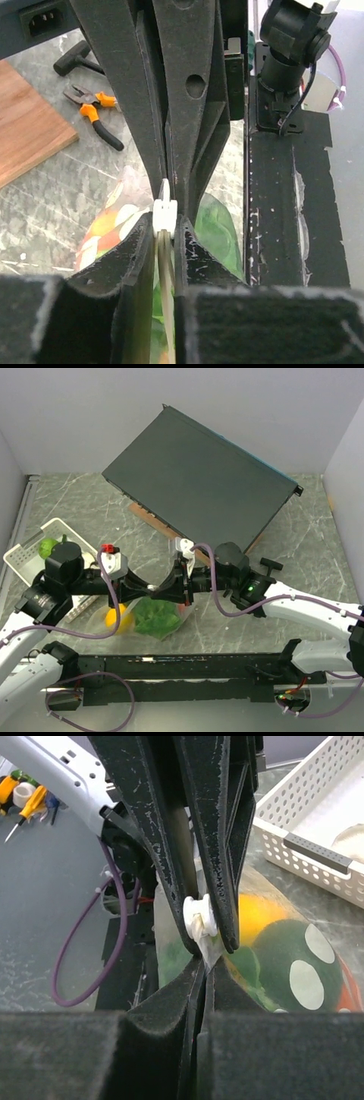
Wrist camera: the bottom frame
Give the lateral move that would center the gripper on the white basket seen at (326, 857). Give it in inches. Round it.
Right: 4 inches.
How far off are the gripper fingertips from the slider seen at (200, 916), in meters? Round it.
About 0.03 meters.
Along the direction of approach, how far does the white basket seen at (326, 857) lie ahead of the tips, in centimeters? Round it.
About 18 centimeters.
